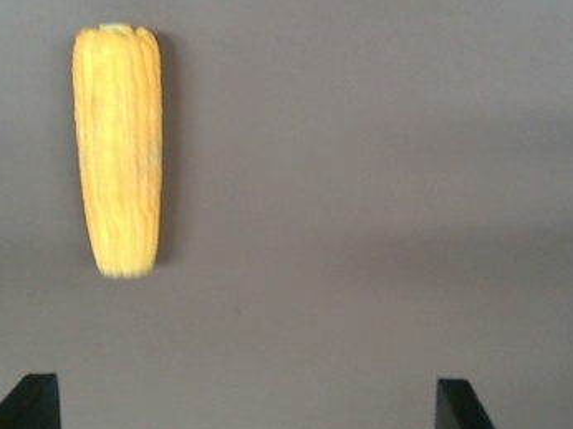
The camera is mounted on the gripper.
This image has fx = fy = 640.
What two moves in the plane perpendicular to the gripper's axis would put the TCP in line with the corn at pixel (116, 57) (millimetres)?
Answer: Left 90 mm and up 94 mm
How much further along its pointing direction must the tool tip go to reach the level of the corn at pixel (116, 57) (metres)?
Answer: 0.217 m
